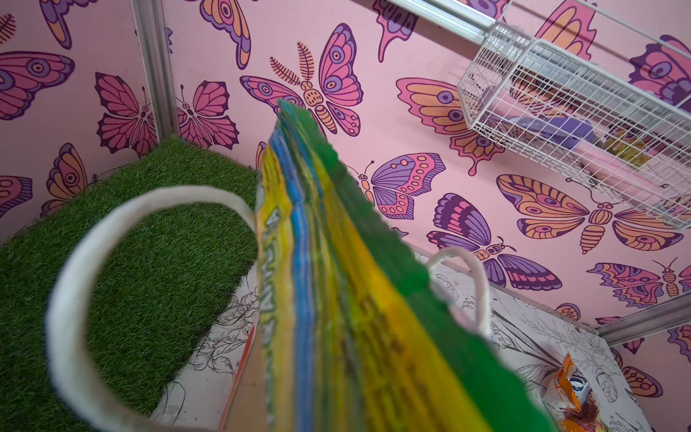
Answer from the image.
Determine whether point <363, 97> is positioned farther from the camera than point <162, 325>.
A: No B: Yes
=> B
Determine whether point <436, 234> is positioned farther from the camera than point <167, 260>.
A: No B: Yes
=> B
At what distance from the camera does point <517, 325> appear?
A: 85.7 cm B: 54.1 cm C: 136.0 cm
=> B
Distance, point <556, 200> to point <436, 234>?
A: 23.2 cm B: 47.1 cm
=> A
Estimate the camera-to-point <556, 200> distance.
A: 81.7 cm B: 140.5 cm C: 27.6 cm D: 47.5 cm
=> D
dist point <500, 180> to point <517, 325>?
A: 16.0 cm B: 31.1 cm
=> B
